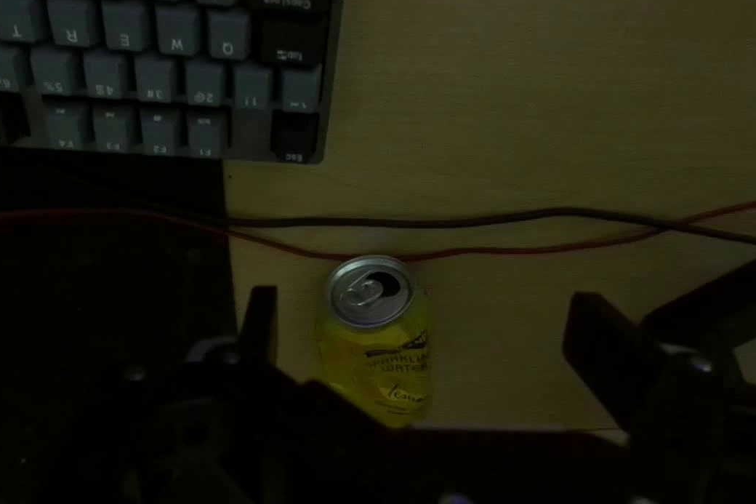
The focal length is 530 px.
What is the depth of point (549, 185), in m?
0.307
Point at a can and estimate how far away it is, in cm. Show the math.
Position in the image: (374, 366)
Opposite edges: (316, 343), (430, 340)
Size in the image = sqrt((430 - 316)^2 + (343 - 340)^2) = 114 px
Real size: about 6.8 cm
Depth = focal length * real size / size in the image = 530 * 6.8 / 114 = 31.6 cm
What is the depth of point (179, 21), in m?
0.215
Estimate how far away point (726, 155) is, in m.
0.306
